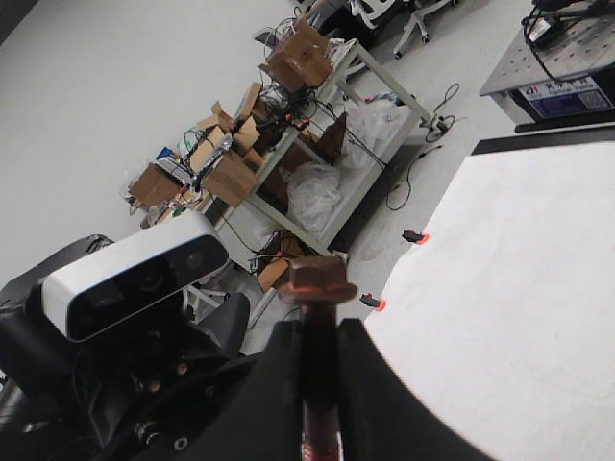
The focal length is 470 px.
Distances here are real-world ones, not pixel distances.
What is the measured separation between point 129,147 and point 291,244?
6.074 feet

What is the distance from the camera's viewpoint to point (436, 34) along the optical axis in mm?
3481

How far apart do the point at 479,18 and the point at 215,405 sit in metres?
3.331

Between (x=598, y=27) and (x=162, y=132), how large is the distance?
3529 mm

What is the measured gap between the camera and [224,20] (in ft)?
12.829

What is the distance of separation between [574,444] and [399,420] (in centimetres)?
38.5

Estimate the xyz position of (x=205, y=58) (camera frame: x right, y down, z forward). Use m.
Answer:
(-0.880, -1.234, 3.864)

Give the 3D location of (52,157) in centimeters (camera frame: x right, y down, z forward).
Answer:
(-192.1, -38.4, 351.5)

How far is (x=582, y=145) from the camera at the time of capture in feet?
1.906

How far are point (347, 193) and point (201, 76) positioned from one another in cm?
198.7

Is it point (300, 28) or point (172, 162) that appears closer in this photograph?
point (300, 28)

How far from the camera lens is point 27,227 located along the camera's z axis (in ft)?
11.436

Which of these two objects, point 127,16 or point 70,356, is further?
point 127,16

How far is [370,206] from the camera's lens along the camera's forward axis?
8.745 ft

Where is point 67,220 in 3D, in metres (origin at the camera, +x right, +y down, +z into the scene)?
(-1.834, 0.077, 3.563)

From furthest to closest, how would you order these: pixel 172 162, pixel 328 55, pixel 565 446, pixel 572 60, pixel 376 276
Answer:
pixel 172 162
pixel 328 55
pixel 376 276
pixel 572 60
pixel 565 446

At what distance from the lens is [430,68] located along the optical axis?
10.431 feet

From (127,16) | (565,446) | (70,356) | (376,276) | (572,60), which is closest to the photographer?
(70,356)

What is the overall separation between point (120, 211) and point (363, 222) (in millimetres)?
2047

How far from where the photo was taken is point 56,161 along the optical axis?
138.68 inches

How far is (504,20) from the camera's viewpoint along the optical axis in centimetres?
271.5

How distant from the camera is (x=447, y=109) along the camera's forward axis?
8.679 ft

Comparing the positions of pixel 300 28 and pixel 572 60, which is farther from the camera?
pixel 300 28
